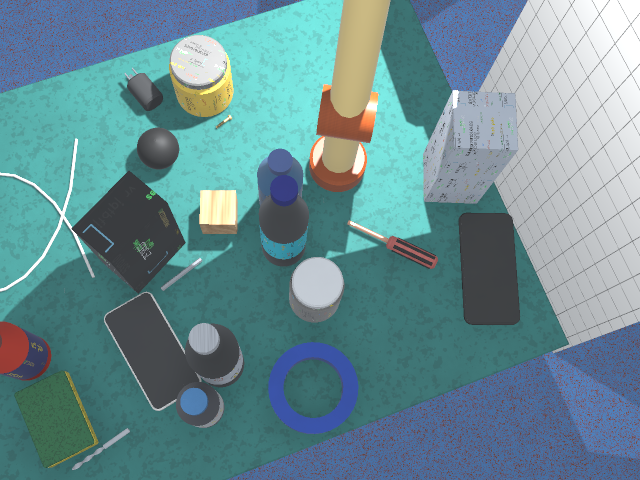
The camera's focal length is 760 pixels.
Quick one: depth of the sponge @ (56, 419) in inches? Close to 36.7 inches.
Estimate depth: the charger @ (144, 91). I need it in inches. It's about 41.3 inches away.
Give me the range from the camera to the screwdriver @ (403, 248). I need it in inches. Close to 40.2 inches.
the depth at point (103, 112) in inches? That's 42.3 inches.
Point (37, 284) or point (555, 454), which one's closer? Looks like point (37, 284).
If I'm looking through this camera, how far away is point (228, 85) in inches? Looks like 40.7 inches.
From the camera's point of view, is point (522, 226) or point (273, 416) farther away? The more distant is point (522, 226).
